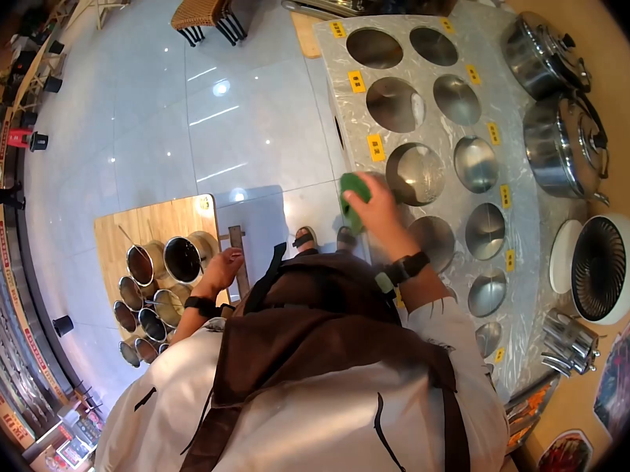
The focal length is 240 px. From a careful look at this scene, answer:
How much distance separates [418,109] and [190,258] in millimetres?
902

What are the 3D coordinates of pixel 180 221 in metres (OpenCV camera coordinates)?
(-0.495, -0.052, 0.799)

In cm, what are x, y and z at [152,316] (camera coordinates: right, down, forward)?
(-66.5, 34.1, 79.6)

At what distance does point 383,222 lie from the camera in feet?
1.327

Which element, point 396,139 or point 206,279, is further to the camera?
point 396,139

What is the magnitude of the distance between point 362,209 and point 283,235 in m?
0.937

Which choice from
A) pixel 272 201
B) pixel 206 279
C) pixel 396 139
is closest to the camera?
pixel 206 279

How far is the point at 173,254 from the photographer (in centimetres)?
74.6

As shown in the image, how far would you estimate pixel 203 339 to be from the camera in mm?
191

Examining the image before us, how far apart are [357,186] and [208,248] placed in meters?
0.600

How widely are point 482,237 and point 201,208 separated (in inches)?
37.97

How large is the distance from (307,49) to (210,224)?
0.703 meters

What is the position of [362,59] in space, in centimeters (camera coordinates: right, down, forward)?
(14.5, -52.6, 57.2)

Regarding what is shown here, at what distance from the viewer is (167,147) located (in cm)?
129.3

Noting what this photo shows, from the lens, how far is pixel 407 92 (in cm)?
58.2

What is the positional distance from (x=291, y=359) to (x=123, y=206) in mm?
1946

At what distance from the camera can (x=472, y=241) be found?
679mm

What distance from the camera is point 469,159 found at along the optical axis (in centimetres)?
59.3

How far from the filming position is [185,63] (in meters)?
1.261

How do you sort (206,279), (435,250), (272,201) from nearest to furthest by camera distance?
(206,279) → (435,250) → (272,201)

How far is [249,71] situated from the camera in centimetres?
127.3

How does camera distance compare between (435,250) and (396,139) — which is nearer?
(396,139)
